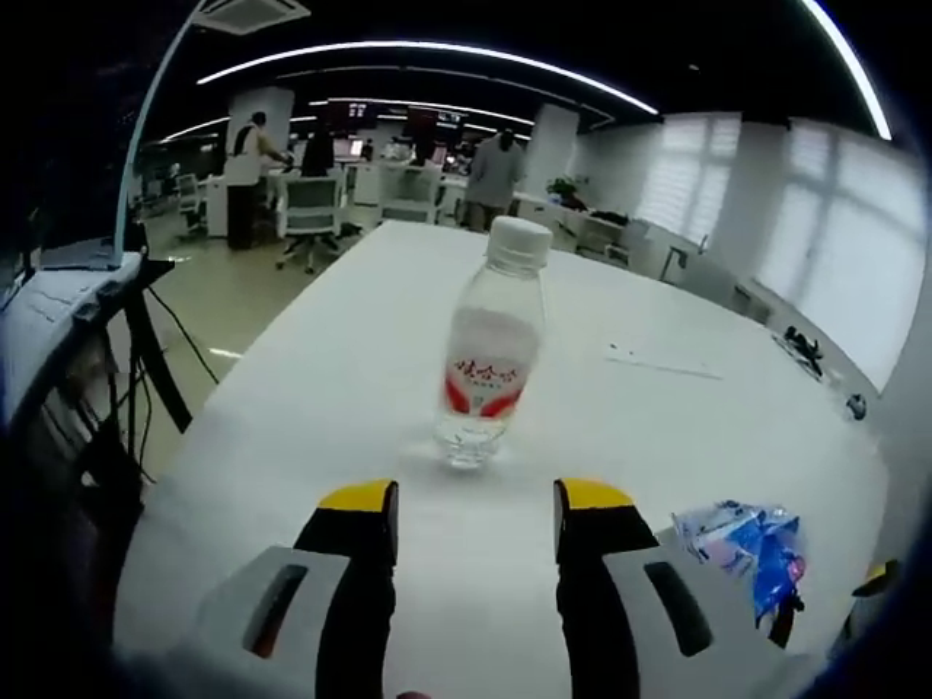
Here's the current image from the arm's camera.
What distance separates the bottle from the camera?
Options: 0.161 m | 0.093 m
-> 0.161 m
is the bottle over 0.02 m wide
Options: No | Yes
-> Yes
